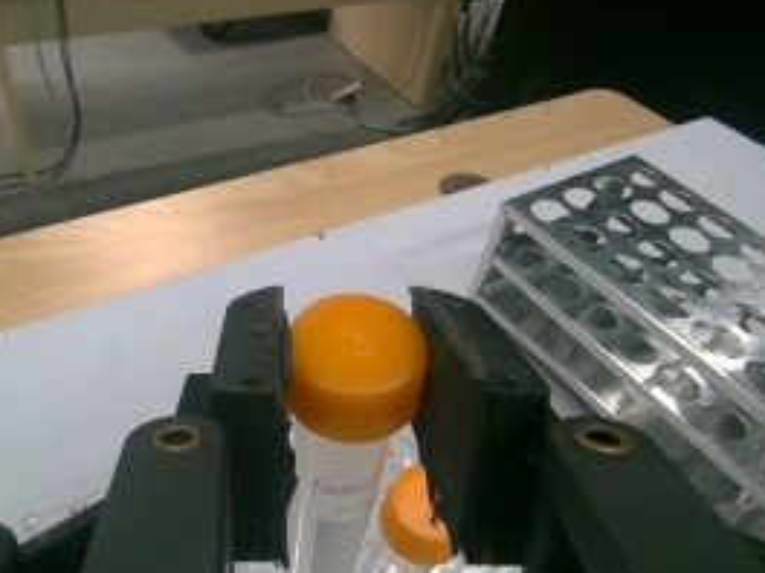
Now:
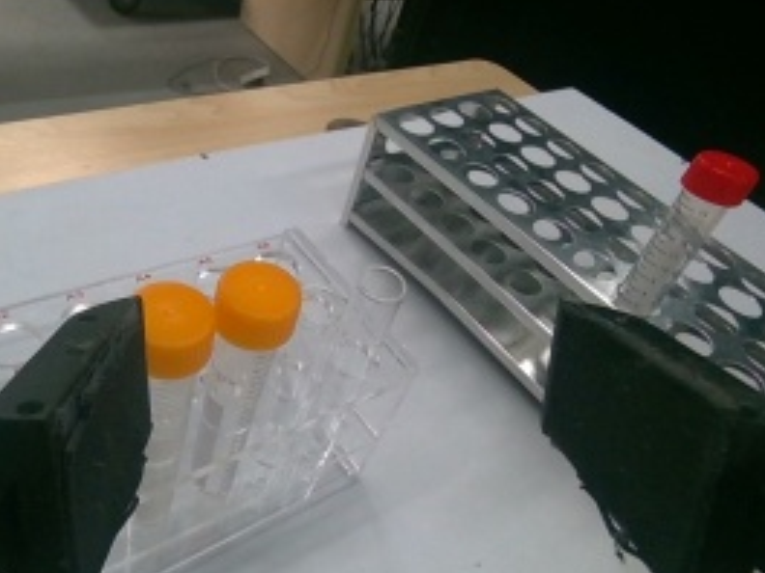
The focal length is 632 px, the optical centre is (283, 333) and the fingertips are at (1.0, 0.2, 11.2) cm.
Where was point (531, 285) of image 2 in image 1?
[687, 390]
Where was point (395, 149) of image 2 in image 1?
[525, 232]
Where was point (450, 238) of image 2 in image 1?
[589, 331]
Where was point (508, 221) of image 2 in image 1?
[656, 319]
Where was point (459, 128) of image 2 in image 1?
[595, 209]
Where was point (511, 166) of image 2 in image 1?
[658, 250]
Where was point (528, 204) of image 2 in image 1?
[680, 296]
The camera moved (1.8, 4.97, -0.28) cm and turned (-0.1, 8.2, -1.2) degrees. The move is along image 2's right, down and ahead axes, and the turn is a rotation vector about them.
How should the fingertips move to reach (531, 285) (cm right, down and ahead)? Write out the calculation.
Same point in image 1: (687, 390)
Lens distortion: small
Corrected for the turn = (687, 390) rotated by (0.1, -8.2, 1.2) degrees = (568, 392)
Disparity in y = 392 − 285 = 107 px
Pixels from centre = 392 − 333 = 59 px
Depth = (focal length × move down − pixels from centre × move ahead) / disparity = (632 × 4.97 − 59 × (-0.28)) / 107 = (3141.04 − (-16.52)) / 107 = 3157.56 / 107 = 29.5 cm
Right of the camera = (x − centre x) × depth / focal length = (531 − 283) × 29.5 / 632 = 11.6 cm
Down from the camera = (y − centre y) × depth / focal length = (285 − 333) × 29.5 / 632 = -2.2 cm
Offset = (right, down, depth) − fingertips = (11.6, -2.2, 29.5) − (1.0, 0.2, 11.2) = (10.6, -2.4, 18.3) cm
Would the fingertips close on that exact spot? no
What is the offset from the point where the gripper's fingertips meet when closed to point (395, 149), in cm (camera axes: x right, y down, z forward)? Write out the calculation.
Same point in image 1: (525, 232)
Lens distortion: small
Corrected for the turn = (525, 232) rotated by (0.1, -8.2, 1.2) degrees = (428, 239)
Disparity in y = 239 − 149 = 90 px
Pixels from centre = 239 − 333 = -94 px
Depth = (focal length × move down − pixels from centre × move ahead) / disparity = (632 × 4.97 − (-94) × (-0.28)) / 90 = (3141.04 − 26.32) / 90 = 3114.72 / 90 = 34.6 cm
Right of the camera = (x − centre x) × depth / focal length = (395 − 283) × 34.6 / 632 = 6.1 cm
Down from the camera = (y − centre y) × depth / focal length = (149 − 333) × 34.6 / 632 = -10.1 cm
Offset = (right, down, depth) − fingertips = (6.1, -10.1, 34.6) − (1.0, 0.2, 11.2) = (5.1, -10.3, 23.4) cm
Would the fingertips close on that exact spot? no
